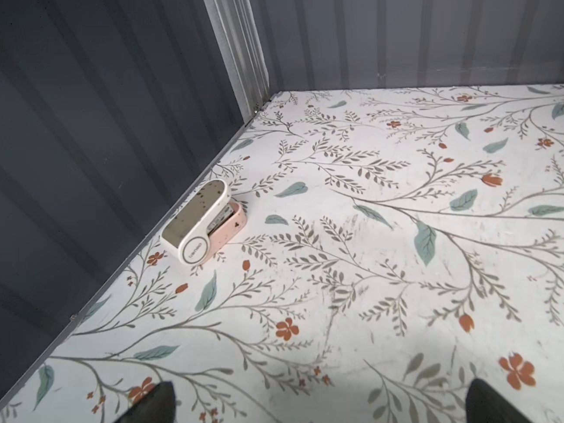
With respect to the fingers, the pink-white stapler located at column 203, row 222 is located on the left.
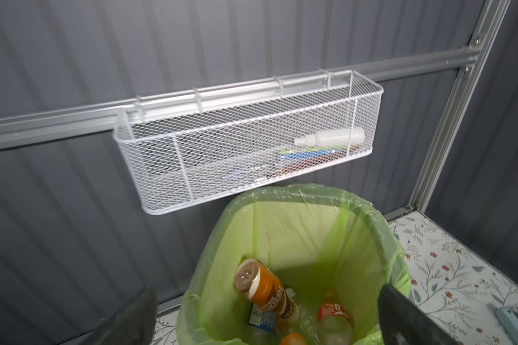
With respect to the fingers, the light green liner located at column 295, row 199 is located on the right.
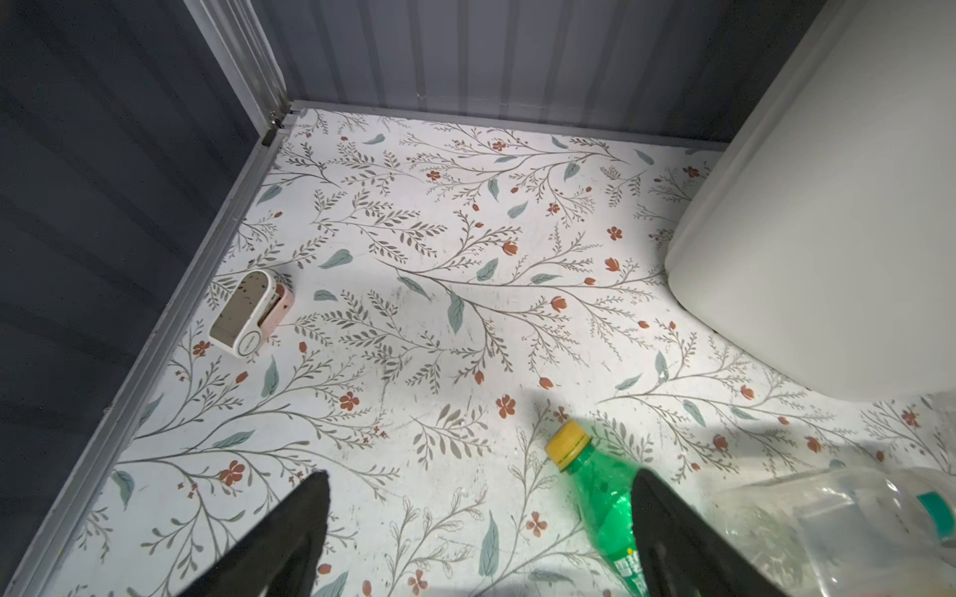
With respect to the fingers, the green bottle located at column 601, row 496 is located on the right.
